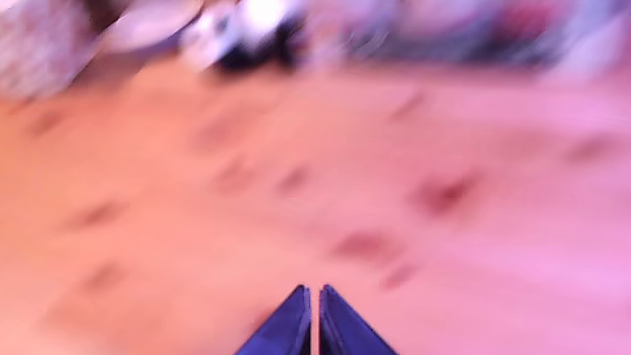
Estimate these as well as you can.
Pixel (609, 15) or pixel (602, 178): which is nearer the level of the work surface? Pixel (602, 178)
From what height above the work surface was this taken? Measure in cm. 33.4 cm
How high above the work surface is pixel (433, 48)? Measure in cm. 2.0 cm
